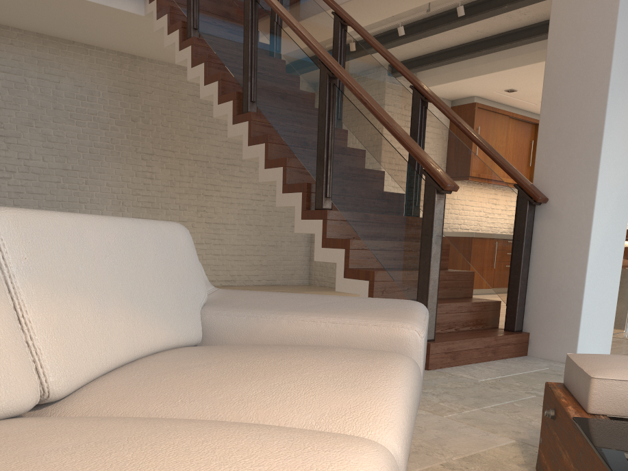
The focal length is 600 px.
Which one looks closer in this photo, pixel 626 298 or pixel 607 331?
pixel 607 331

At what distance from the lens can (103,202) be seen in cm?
775

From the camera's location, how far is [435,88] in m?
8.68

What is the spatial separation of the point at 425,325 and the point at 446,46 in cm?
644

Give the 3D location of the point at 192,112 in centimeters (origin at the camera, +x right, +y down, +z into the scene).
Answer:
(-161, -159, 848)

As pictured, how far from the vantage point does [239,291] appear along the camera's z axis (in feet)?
7.13

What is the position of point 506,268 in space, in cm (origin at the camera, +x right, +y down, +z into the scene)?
(131, 22, 409)

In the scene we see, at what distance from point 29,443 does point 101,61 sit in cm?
765

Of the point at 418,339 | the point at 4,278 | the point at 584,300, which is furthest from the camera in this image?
the point at 584,300

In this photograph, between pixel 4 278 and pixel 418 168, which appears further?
pixel 418 168

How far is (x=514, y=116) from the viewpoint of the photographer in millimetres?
9498

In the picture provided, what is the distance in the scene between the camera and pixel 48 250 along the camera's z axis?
4.13 ft

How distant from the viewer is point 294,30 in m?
4.52

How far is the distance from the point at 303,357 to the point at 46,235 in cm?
61

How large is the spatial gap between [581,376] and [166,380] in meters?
1.10

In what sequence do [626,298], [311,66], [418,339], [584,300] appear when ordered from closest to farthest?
1. [418,339]
2. [584,300]
3. [311,66]
4. [626,298]

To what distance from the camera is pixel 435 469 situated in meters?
1.81

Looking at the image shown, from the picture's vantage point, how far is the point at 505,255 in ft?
13.5

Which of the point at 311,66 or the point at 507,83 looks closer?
the point at 311,66

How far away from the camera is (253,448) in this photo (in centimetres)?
77

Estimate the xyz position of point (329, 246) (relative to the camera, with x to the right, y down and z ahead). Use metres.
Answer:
(0.10, 0.08, 4.13)

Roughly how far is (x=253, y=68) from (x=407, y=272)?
231 centimetres

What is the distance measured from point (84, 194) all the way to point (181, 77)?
6.68 feet
